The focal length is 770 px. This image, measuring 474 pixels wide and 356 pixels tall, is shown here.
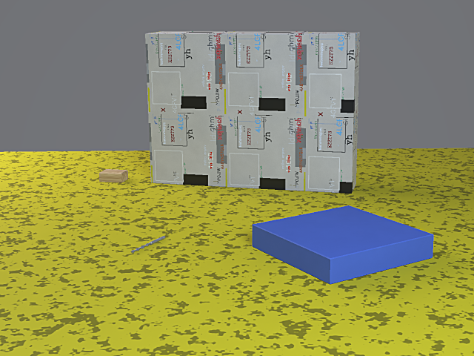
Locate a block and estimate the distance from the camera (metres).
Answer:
(113, 176), 1.068 metres

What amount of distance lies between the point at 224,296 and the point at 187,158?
0.403 m

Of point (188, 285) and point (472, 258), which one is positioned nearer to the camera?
point (188, 285)

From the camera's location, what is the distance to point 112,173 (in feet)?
3.503

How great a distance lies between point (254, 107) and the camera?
1003mm

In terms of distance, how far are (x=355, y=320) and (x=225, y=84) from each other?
0.470m

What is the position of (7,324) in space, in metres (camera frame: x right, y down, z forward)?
(-0.183, 0.116, 0.614)

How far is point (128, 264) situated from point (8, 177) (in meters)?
0.434

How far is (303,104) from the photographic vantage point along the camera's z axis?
98.6cm

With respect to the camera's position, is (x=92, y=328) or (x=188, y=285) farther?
(x=188, y=285)

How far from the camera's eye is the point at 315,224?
2.570ft

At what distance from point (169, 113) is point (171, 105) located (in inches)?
0.41

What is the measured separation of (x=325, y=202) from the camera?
956 millimetres

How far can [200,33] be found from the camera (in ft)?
3.332

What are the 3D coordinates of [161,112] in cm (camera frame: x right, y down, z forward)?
(-10.2, -8.8, 103.8)

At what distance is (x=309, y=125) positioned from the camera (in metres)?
0.990

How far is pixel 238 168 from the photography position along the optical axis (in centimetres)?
102.8

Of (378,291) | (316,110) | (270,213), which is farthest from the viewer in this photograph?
(316,110)
